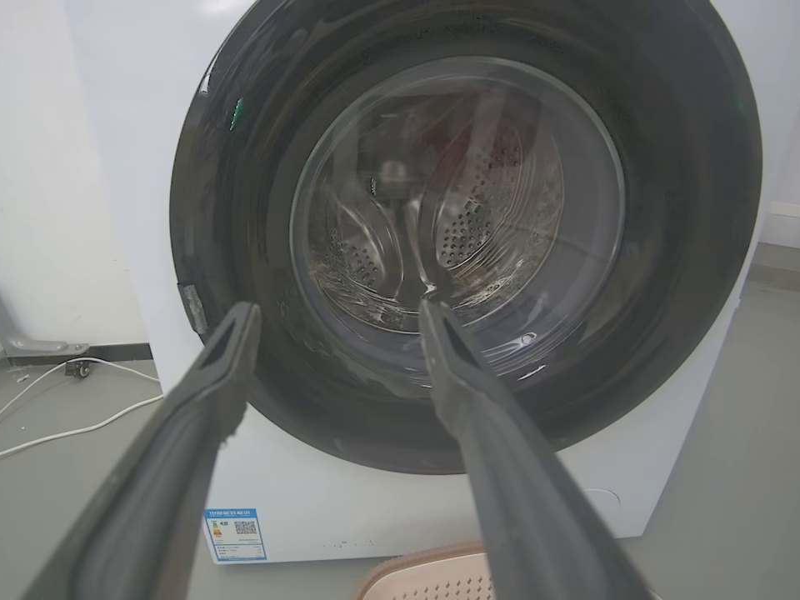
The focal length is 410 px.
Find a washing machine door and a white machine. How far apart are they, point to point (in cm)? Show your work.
Washing machine door: at (682, 207), depth ≈ 33.6 cm
White machine: at (126, 167), depth ≈ 34.1 cm
Difference in the image plane ≈ 46.8 cm
Depth difference = 34.1 - 33.6 = 0.5 cm
Straight-line distance = √(difference in the image plane² + depth difference²) = √(46.8² + 0.5²) = 46.8 cm
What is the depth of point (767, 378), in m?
0.883
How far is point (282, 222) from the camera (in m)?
0.367
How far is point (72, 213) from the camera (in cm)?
94.6
